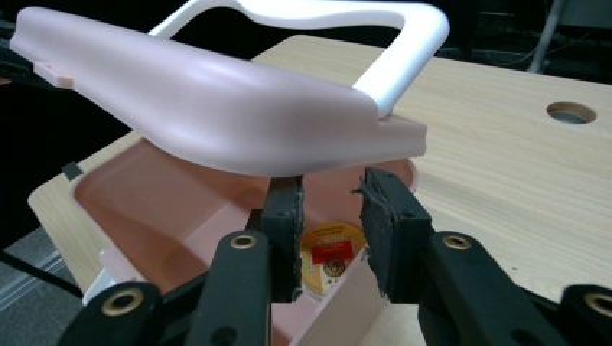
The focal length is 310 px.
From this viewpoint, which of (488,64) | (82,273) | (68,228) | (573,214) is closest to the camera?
(573,214)

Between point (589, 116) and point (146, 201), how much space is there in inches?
20.66

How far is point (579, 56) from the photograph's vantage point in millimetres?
1546

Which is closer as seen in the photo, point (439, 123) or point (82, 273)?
point (82, 273)

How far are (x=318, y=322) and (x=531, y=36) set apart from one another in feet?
7.180

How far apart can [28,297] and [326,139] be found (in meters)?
1.420

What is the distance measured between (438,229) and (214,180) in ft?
0.770

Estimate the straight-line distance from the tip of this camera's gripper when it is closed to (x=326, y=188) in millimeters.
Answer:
195

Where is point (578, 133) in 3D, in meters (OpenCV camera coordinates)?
(0.319, -0.046, 0.364)

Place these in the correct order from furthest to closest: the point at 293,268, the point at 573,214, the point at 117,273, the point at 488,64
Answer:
1. the point at 488,64
2. the point at 573,214
3. the point at 117,273
4. the point at 293,268

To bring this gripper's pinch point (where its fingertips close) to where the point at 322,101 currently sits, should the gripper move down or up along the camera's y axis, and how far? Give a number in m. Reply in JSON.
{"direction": "up", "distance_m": 0.026}

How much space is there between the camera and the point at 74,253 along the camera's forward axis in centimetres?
35.6

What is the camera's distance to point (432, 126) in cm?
41.4

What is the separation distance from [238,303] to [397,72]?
0.114 meters

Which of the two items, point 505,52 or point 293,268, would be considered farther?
point 505,52

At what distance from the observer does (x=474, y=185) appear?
1.095 ft

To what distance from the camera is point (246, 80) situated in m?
0.078

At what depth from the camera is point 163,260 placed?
32.4cm

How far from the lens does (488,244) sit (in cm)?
28.4

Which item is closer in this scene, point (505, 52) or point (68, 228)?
point (68, 228)

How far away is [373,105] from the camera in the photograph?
10.8 cm

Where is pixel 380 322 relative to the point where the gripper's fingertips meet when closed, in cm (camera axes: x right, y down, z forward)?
(5.1, 11.4, 13.8)

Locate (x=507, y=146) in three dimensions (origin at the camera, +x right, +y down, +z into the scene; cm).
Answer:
(23.8, -3.1, 36.7)

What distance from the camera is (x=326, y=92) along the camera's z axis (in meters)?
0.088

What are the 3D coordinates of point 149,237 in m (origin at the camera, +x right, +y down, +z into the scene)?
(-0.151, 0.063, 0.303)

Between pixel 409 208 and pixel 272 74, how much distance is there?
48 mm

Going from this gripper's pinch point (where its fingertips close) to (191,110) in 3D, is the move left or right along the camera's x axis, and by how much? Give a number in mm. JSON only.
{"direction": "left", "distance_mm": 39}
